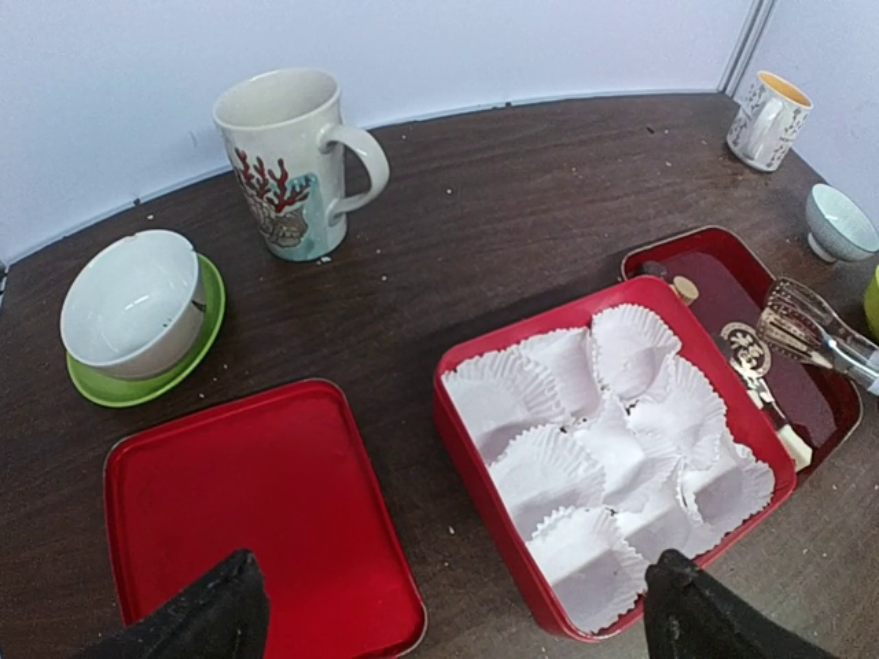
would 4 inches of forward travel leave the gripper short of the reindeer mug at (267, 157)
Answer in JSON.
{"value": true}
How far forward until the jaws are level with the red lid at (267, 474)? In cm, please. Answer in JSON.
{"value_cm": 15.2}
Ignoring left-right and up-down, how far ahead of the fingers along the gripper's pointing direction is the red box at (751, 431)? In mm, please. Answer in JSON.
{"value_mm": 156}
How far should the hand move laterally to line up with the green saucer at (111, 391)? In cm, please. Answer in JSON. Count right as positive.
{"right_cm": -25.5}
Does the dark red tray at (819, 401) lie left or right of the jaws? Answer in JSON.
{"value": "right"}
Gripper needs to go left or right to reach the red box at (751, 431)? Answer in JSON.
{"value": "right"}
